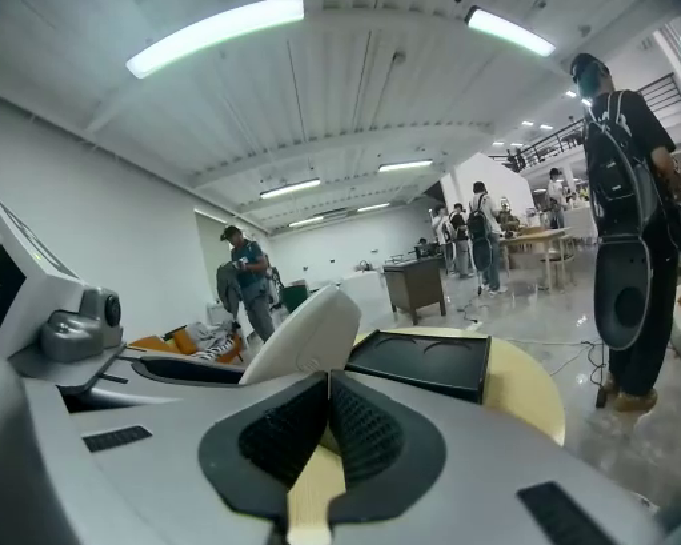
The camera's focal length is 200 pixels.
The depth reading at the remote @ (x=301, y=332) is 13 cm.
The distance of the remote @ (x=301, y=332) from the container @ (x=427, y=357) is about 30 cm.
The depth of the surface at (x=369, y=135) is 283 cm.
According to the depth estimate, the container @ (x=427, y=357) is 34 cm from the camera.
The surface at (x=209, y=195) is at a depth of 316 cm.
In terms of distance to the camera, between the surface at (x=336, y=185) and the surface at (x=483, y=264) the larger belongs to the surface at (x=336, y=185).
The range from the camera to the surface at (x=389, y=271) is 284 cm.
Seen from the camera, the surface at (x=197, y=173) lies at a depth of 261 cm.
